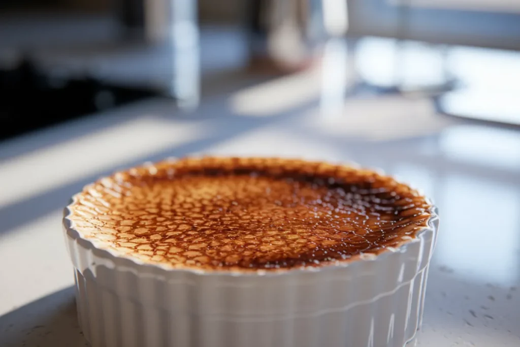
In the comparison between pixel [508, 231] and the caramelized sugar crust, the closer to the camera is the caramelized sugar crust.
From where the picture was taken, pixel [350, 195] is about 28.8 cm away.
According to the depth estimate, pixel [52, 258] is 31.1 cm from the camera.
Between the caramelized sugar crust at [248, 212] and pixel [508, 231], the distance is 10.9 cm.
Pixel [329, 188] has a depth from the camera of 29.6 cm.
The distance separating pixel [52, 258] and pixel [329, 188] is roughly 9.1 cm.
